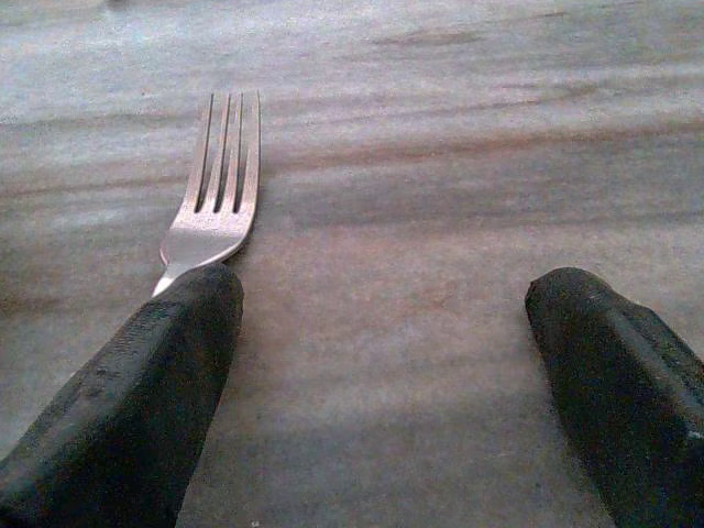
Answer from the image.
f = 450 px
**Question:** Please estimate how far point <110, 350> lies from the fork @ <215, 198>. Use cm. Use a full sentence.
**Answer:** A string stretched from point <110, 350> to the fork @ <215, 198> would measure 6.6 cm.

**Question:** Of point <187, 106> and the fork @ <215, 198>, which is a longer way from the camera? Use a full sentence.
**Answer:** Out of point <187, 106> and the fork @ <215, 198>, the one further from the camera is point <187, 106>.

**Question:** What depth would a depth sensor at the camera report for point <110, 350> (cm)? Use a full sentence.
**Answer:** The estimated depth of point <110, 350> from the camera is 6.4 cm.

**Question:** Could you tell me how far apart point <117, 77> and point <187, 106> really are (cm)? Use a full sentence.
**Answer:** The distance separating point <117, 77> and point <187, 106> is roughly 4.1 cm.

**Question:** Is point <366, 507> nearer to the camera than point <45, 108>, or the other way round? Use a full sentence.
**Answer:** Out of point <45, 108> and point <366, 507>, closest to the camera is point <366, 507>.

**Question:** Please verify whether the lens is less than 8 cm from point <117, 77>. (Y/N)
**Answer:** N

